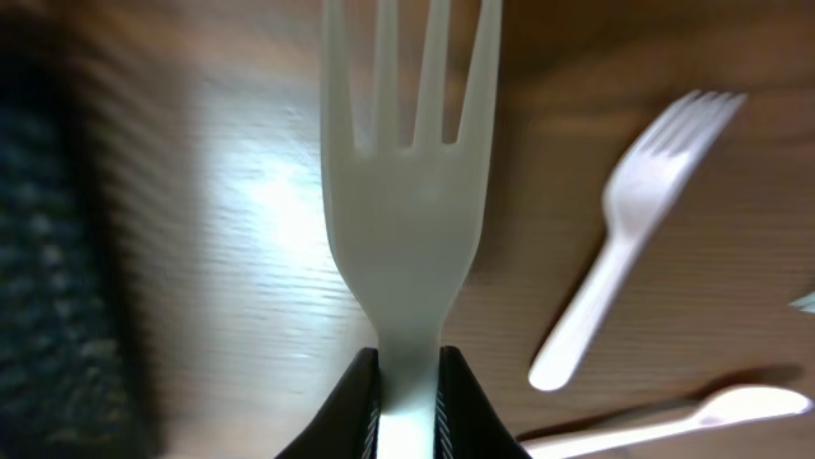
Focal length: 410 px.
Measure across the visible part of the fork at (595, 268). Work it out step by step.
Physical size: about 15.0 cm
Edge pixels: (529, 375), (705, 93)
Apparent size = sqrt((705 - 529)^2 + (375 - 93)^2) = 332 px
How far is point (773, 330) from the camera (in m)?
0.203
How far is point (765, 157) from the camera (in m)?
0.152
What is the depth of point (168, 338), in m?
0.203
